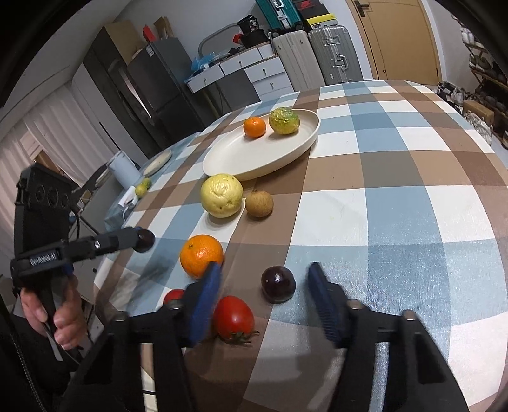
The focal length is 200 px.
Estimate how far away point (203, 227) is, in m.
0.23
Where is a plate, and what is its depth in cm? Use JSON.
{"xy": [237, 155], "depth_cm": 32.7}
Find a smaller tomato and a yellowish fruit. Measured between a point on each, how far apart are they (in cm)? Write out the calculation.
Smaller tomato: at (233, 318), depth ≈ 11.6 cm
Yellowish fruit: at (221, 190), depth ≈ 19.4 cm
Gap across the image ≈ 9.7 cm
Depth gap = 19.4 - 11.6 = 7.8 cm
Total distance = sqrt(gap across the image^2 + depth gap^2) = sqrt(9.7^2 + 7.8^2) = 12.4 cm
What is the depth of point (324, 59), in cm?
118.5
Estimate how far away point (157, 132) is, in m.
2.27
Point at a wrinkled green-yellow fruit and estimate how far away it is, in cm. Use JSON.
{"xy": [284, 120], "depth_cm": 27.4}
